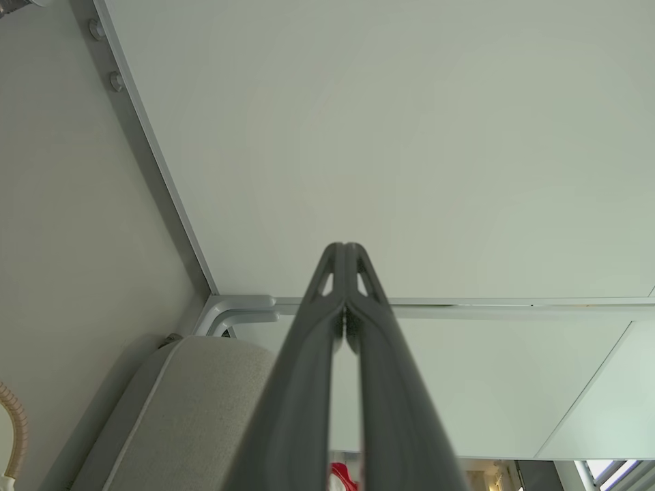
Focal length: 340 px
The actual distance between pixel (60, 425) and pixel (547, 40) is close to 101.1 centimetres.
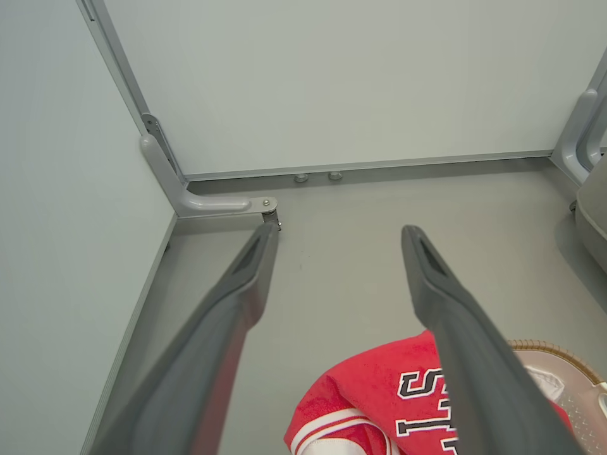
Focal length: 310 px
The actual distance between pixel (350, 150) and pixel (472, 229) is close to 33.5 centimetres.
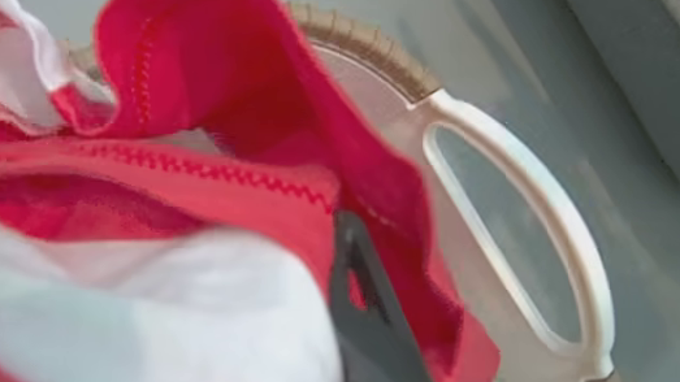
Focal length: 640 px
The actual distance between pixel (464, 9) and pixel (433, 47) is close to 4.5 centimetres.
